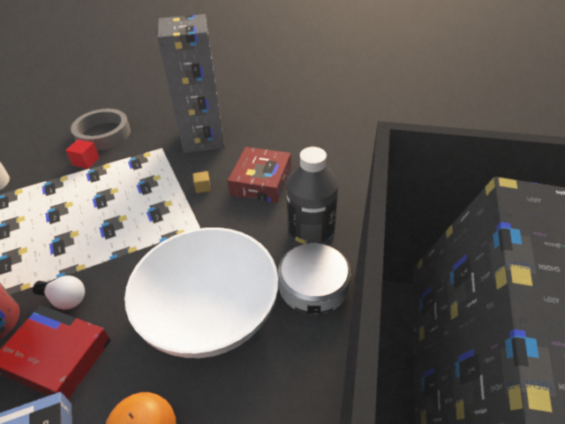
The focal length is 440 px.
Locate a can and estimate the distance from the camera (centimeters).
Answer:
[313, 278], 50.2 centimeters

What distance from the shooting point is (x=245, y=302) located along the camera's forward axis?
1.694ft

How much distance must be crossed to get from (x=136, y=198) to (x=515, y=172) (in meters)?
0.505

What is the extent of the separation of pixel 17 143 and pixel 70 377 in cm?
50.6

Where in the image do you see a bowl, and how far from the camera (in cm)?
(201, 292), 53.0 cm

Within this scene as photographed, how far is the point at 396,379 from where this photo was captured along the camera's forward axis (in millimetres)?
448

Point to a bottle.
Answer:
[312,200]

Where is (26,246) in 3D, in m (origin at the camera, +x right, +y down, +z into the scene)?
(-0.348, 0.046, 0.597)

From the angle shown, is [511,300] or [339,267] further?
[339,267]

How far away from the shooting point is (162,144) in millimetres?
757

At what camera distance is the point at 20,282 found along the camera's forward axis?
553 millimetres

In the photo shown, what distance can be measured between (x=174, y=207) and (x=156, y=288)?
6.29 inches

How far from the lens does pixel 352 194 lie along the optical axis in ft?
2.140

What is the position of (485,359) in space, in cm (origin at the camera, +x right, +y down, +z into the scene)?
(12.2, 8.9, 26.4)

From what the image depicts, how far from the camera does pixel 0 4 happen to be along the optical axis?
1.270 m

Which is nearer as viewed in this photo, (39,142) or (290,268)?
(290,268)

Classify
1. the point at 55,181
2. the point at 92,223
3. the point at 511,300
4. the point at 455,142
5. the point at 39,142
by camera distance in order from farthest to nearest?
the point at 39,142, the point at 55,181, the point at 92,223, the point at 455,142, the point at 511,300

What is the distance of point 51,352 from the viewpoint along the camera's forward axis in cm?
45.4

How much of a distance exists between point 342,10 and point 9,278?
101.0cm

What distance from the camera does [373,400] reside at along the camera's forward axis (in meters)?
0.220
